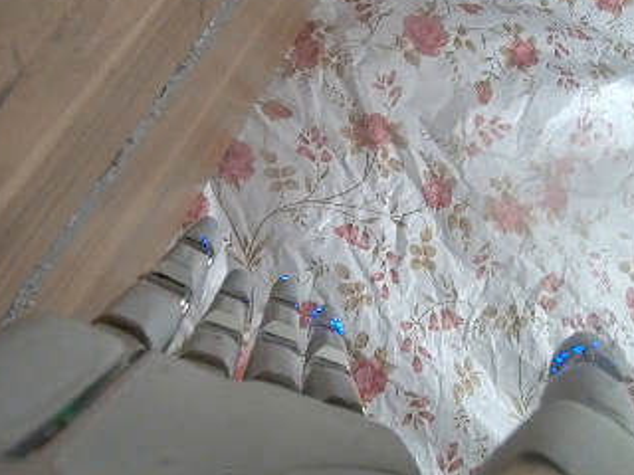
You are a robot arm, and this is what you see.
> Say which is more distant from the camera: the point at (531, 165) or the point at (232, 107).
the point at (531, 165)
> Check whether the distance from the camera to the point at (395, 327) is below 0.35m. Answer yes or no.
no
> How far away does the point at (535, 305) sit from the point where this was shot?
about 0.620m
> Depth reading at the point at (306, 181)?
about 0.603m
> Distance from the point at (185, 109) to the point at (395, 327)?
about 0.349m
